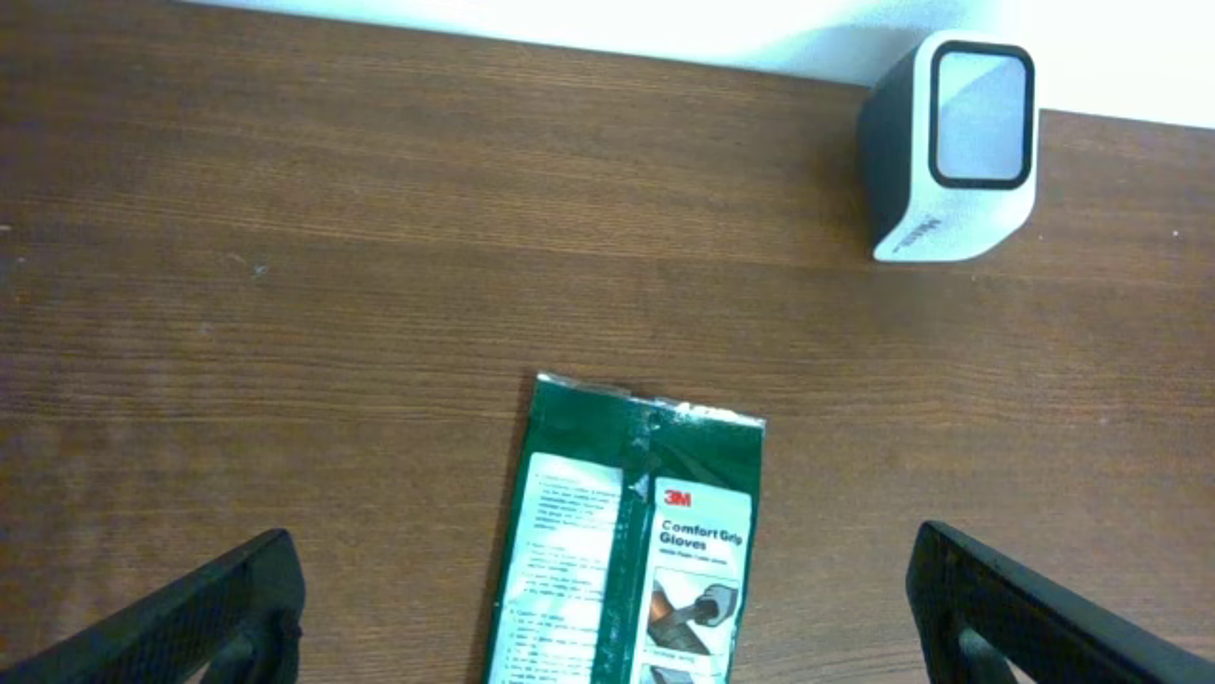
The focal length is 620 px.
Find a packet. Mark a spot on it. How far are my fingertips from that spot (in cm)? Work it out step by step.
Where the fingertips would meet: at (603, 561), depth ≈ 9.5 cm
Packet: at (627, 553), depth ≈ 33.6 cm
Forward = object depth − fingertip depth = 33.6 − 9.5 = 24.1 cm
Right of the fingertips ≈ 1.0 cm
Down from the fingertips ≈ 8.1 cm
Straight-line distance = √(forward² + right² + down²) = √(24.1² + 1.0² + 8.1²) = 25.4 cm
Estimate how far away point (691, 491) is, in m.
0.351
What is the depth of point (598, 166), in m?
0.397
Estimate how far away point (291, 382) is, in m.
0.327
